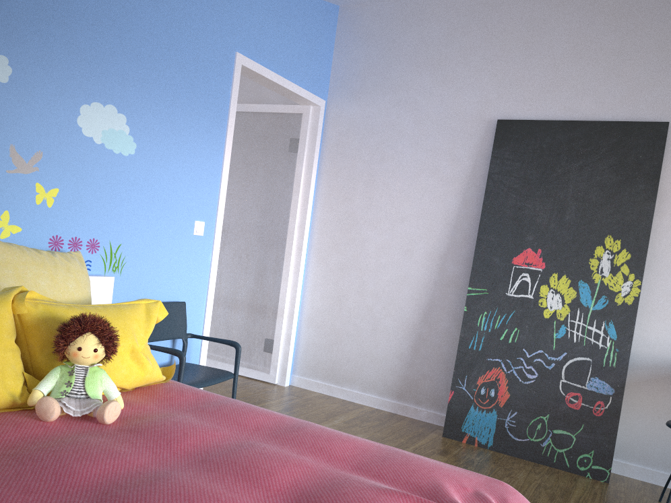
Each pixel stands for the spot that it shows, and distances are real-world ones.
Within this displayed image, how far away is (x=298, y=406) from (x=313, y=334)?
65 centimetres

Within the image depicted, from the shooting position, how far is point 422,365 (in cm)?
399

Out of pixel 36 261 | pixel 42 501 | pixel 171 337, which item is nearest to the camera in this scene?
pixel 42 501

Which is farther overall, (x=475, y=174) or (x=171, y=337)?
(x=475, y=174)

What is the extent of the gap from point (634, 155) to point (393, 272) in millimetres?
1632

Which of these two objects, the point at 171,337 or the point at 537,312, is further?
the point at 537,312

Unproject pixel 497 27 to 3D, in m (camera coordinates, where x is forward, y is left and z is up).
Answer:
(3.88, -1.03, 1.43)

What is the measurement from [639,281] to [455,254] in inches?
43.5

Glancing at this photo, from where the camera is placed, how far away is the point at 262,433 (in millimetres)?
1904

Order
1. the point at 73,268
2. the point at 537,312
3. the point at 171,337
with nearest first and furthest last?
1. the point at 73,268
2. the point at 171,337
3. the point at 537,312

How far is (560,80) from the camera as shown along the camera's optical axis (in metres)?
3.67

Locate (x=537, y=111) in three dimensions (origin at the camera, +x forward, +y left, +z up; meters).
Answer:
(3.72, -1.24, 0.86)

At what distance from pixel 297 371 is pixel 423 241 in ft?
4.52

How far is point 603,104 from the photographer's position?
3540 millimetres

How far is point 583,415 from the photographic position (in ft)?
10.8

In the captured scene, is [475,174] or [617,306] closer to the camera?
[617,306]

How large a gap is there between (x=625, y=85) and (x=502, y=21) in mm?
876

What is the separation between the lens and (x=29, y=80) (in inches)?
96.9

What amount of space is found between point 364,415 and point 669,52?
9.22 feet

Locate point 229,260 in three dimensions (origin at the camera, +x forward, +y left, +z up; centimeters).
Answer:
(464, 82, -7)

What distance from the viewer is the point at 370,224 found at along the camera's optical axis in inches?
167

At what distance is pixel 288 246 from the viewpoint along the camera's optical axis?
4.41m

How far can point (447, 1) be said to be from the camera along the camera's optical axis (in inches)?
159
